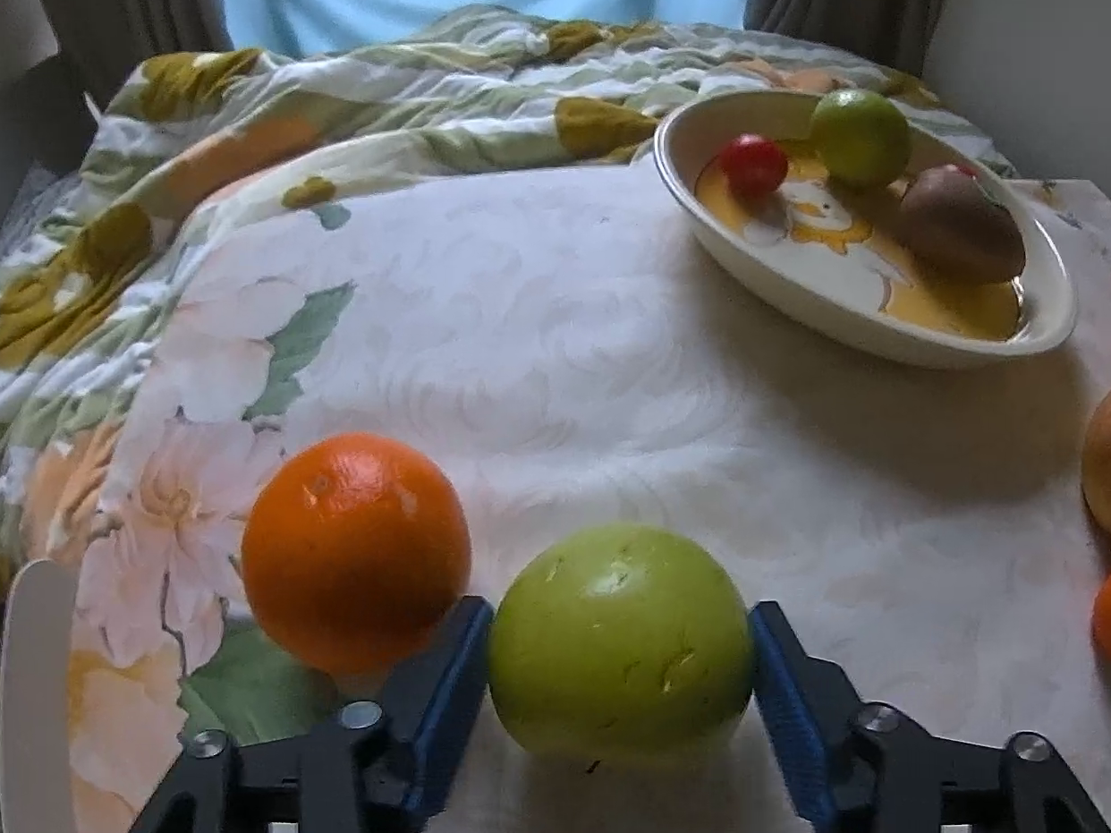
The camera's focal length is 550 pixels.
how far away is the white bowl from the camera in this shot
Tell me briefly. About 15.2cm.
the green round fruit seen at (x=623, y=650) broader than 10cm
Answer yes or no. No
How far into the scene is the green round fruit seen at (x=623, y=650), counting from the camera? Answer in a sentence. The depth is 8.7cm.
